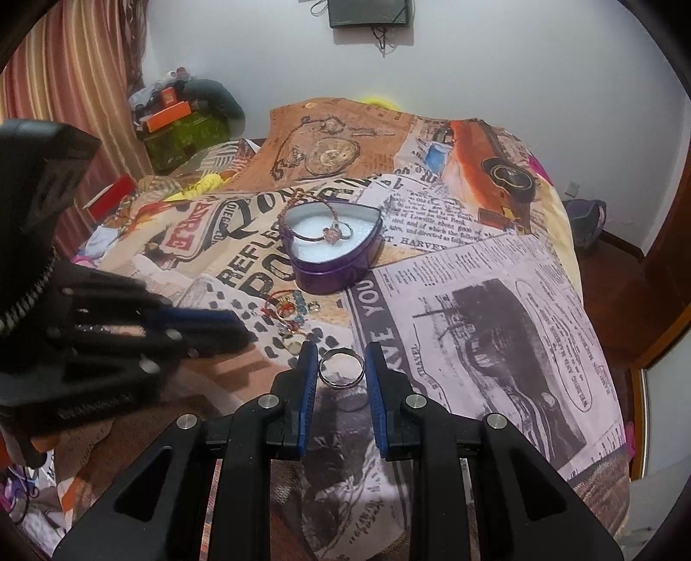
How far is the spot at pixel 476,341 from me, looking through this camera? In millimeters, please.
175 mm

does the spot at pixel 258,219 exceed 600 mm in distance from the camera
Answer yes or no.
no

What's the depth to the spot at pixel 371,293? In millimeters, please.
218 mm

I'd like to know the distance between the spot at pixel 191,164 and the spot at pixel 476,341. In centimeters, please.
130.3 cm

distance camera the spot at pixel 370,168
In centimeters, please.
49.0 cm

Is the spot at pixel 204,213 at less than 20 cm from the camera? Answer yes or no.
no

